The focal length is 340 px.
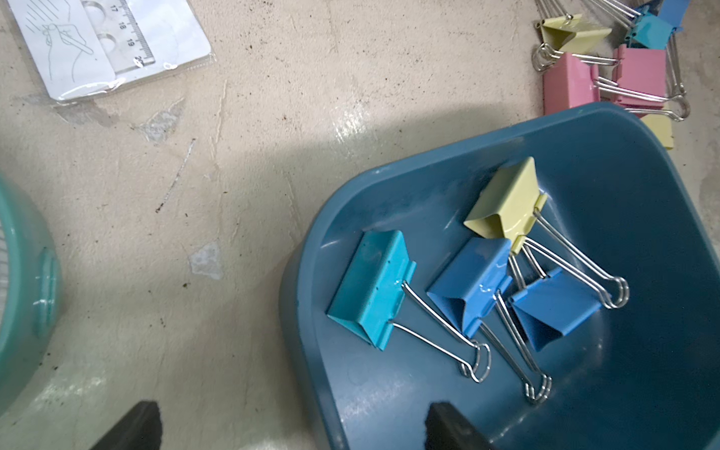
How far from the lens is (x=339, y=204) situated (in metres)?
0.131

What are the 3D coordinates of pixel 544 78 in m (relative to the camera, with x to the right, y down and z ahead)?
(0.140, -0.106, 0.293)

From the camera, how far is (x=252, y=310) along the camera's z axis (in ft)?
0.504

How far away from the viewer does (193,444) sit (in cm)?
13.1

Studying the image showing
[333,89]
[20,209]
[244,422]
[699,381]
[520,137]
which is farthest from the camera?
[699,381]

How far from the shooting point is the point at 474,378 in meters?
0.207

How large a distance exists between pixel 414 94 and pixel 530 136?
75 millimetres

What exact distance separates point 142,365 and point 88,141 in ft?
0.312

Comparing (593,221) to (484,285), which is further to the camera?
(593,221)

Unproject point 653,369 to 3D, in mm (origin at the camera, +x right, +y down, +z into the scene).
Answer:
(174, 82, 239)

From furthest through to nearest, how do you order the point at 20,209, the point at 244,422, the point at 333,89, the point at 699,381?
the point at 699,381 → the point at 333,89 → the point at 244,422 → the point at 20,209

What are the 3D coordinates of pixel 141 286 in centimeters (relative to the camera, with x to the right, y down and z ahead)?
(-9.5, 2.5, 13.3)

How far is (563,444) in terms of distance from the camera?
0.215m

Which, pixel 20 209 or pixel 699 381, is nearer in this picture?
pixel 20 209

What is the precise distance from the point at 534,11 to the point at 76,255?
0.363m

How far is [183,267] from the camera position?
14.3 centimetres

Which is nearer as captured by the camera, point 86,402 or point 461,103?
point 86,402

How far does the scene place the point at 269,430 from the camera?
147mm

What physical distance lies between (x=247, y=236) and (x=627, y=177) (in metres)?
0.231

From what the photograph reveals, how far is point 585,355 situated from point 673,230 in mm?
88

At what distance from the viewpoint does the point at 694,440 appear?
0.666 feet

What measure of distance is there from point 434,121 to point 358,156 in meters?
0.064

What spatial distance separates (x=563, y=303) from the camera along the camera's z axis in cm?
23.3
